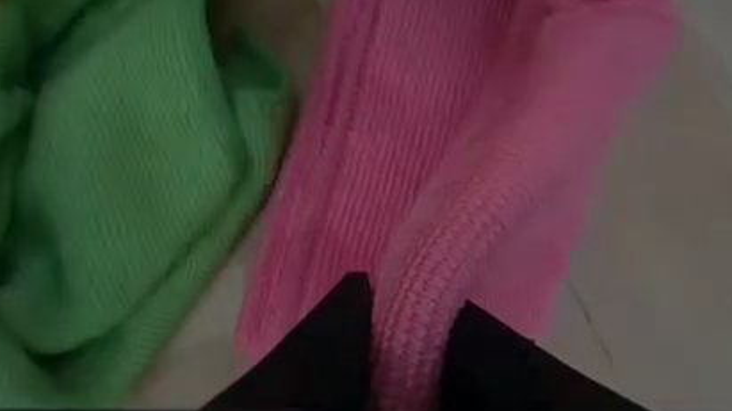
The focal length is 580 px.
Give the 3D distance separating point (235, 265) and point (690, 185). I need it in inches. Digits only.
5.1
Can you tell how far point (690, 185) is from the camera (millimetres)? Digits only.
163
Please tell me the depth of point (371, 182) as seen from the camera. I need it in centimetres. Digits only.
15.4
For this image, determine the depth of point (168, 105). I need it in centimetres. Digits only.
14.5
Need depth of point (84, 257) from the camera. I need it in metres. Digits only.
0.141
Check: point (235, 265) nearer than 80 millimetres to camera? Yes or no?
No.
